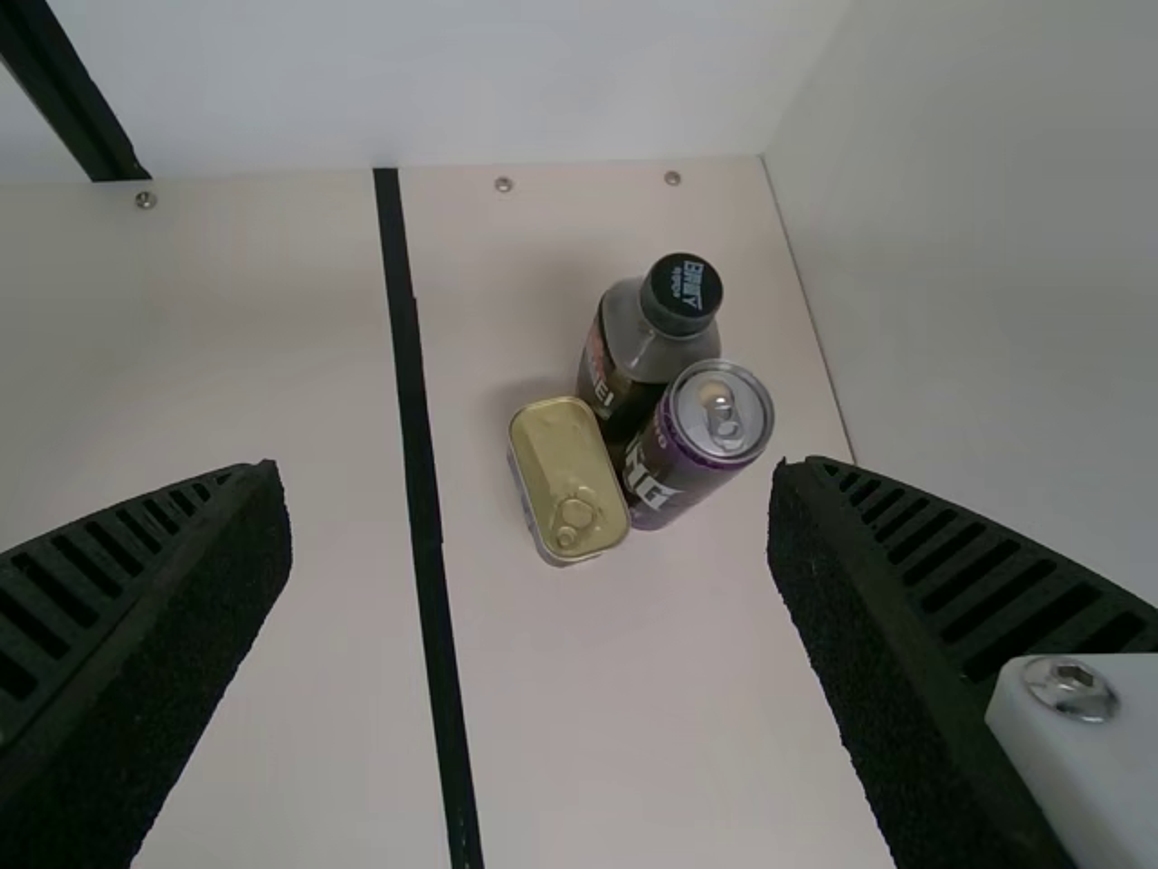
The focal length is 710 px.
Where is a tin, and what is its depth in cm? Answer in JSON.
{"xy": [567, 477], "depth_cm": 43.5}
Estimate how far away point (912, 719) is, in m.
0.068
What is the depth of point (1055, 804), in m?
0.055
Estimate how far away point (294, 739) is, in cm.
40.4
